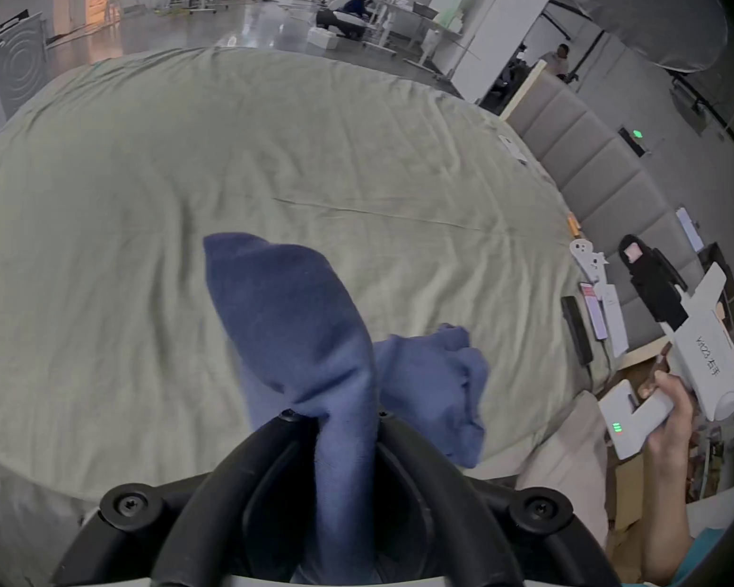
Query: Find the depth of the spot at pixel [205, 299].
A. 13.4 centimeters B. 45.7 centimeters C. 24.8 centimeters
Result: C
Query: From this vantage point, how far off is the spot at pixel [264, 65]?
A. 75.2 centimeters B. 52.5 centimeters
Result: B
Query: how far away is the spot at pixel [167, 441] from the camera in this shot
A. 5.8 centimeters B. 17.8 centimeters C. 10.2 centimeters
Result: B
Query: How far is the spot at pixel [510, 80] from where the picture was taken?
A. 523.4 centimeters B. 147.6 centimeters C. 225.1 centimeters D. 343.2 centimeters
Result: D
